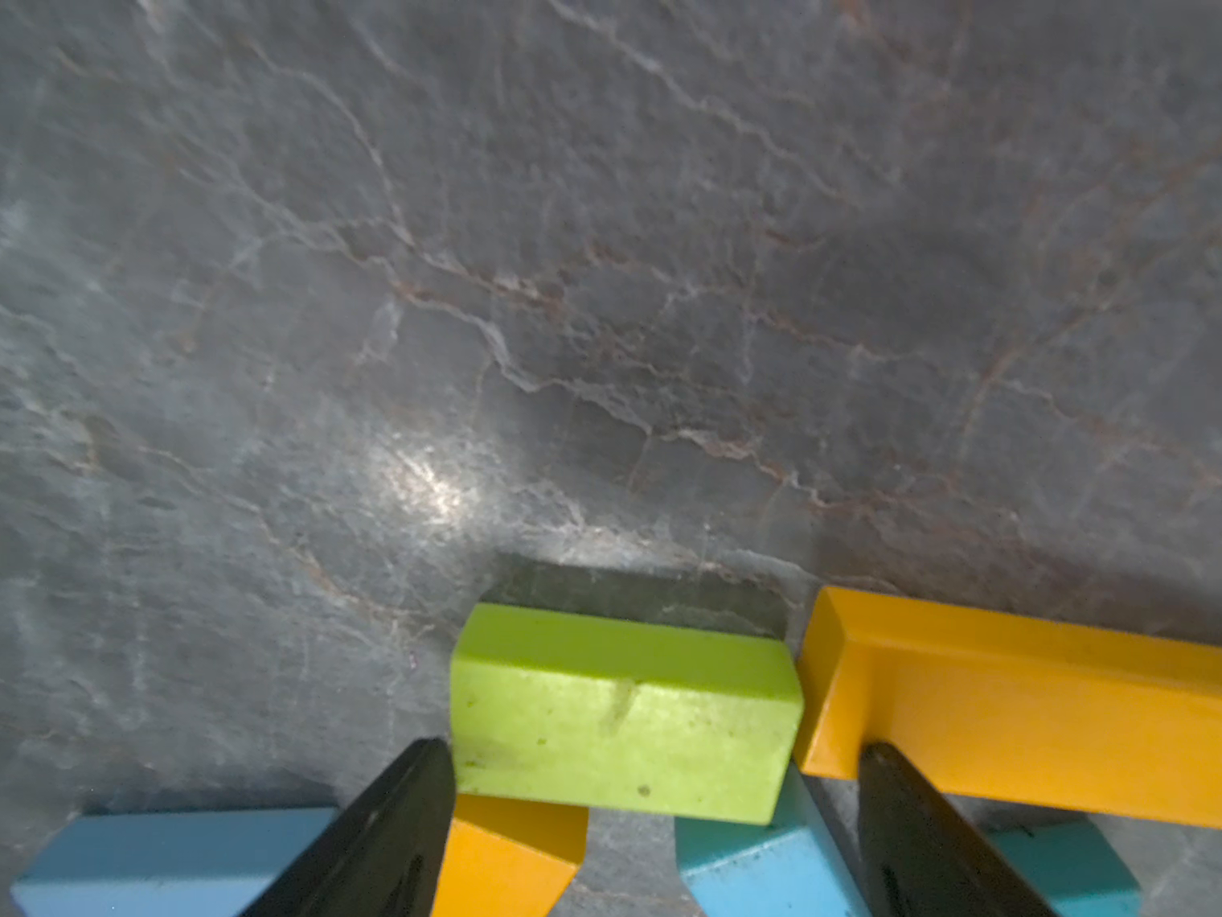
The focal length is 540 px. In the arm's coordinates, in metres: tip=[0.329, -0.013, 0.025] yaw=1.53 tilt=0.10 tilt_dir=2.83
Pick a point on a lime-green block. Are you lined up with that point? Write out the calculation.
Lime-green block: at (621, 718)
Going straight down, the gripper lands at: (648, 769)
Gap right in the image ≈ -0.004 m
Gap up in the image ≈ 0.012 m
Image right, in the arm's axes = (cos(yaw), sin(yaw)) = (cos(1.53), sin(1.53)) = (0.041, 0.999)
Image up, in the arm's axes = (-sin(yaw), cos(yaw)) = (-0.999, 0.041)
Move = gap right × image right + gap up × image up = -0.004 × (0.041, 0.999) + 0.012 × (-0.999, 0.041) = (-0.012, -0.004) m
New position = tip + move = (0.329, -0.013) + (-0.012, -0.004) = (0.317, -0.017) m
Length of the move = √((-0.012)² + (-0.004)²) = 0.013 m
Lined up (within 0.02 m)? 0.013 < 0.02, so yes
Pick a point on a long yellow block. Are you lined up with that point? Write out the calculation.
Long yellow block: at (1055, 718)
Going straight down, the gripper lands at: (648, 769)
Gap right in the image ≈ 0.070 m
Gap up in the image ≈ 0.011 m
Image right, in the arm's axes = (cos(yaw), sin(yaw)) = (cos(1.53), sin(1.53)) = (0.041, 0.999)
Image up, in the arm's axes = (-sin(yaw), cos(yaw)) = (-0.999, 0.041)
Move = gap right × image right + gap up × image up = 0.070 × (0.041, 0.999) + 0.011 × (-0.999, 0.041) = (-0.008, 0.070) m
New position = tip + move = (0.329, -0.013) + (-0.008, 0.070) = (0.321, 0.057) m
Length of the move = √((-0.008)² + 0.070²) = 0.070 m
Lined up (within 0.02 m)? 0.070 ≥ 0.02, so no
